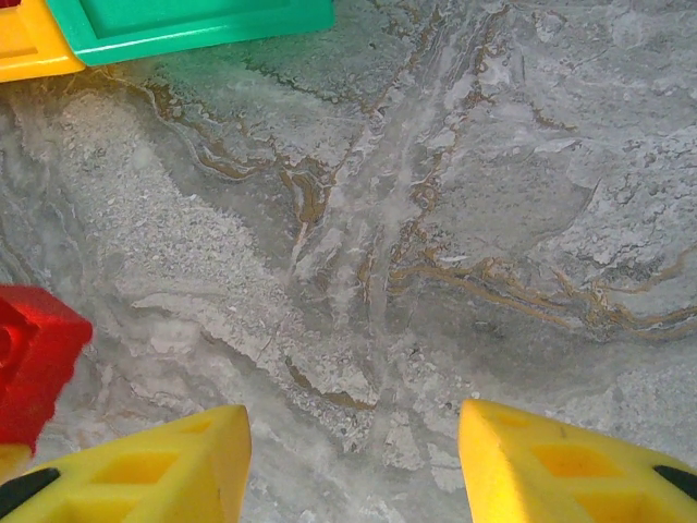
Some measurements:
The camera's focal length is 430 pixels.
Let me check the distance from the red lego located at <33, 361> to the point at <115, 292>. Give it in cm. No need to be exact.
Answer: 7 cm
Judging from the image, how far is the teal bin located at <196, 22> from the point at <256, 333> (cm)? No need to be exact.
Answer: 13 cm
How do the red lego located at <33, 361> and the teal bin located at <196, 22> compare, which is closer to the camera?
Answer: the red lego
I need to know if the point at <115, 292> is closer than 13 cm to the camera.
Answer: no
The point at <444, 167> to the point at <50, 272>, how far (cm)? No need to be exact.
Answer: 20 cm
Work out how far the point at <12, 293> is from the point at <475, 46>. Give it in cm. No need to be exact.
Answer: 20 cm
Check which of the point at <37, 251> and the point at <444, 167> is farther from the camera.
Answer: the point at <37, 251>
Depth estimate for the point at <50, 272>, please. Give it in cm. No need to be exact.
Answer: 21 cm
